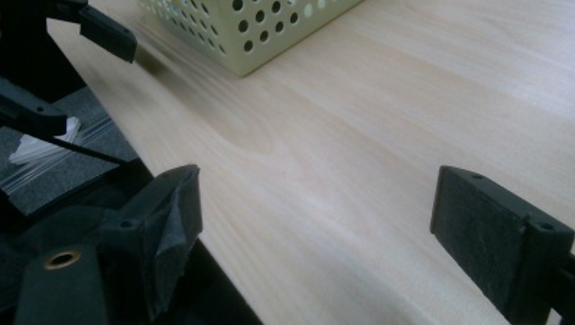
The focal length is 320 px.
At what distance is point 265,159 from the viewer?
19.0 cm

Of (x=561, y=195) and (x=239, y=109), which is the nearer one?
(x=561, y=195)

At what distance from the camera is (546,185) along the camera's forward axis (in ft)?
0.499

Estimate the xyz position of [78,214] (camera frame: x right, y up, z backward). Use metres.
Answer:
(-0.211, -0.053, -0.316)

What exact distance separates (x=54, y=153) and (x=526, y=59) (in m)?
1.462

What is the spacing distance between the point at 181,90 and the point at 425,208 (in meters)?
0.194

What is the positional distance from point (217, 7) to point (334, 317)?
0.183m

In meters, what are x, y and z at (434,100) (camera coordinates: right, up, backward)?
(0.092, 0.039, -0.197)

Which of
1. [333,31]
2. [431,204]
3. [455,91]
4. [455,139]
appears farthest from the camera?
[333,31]

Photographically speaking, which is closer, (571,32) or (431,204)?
(431,204)

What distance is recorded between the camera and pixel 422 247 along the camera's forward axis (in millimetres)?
144

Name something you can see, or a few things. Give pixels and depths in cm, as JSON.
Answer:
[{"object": "basket", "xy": [270, 22], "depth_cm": 22.6}]

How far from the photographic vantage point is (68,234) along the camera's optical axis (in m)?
0.293

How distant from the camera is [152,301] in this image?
67mm

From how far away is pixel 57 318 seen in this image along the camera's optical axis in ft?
0.157

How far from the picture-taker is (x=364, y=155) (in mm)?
180

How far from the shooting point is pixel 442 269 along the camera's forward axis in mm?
137

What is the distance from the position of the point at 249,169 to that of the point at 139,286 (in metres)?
0.125
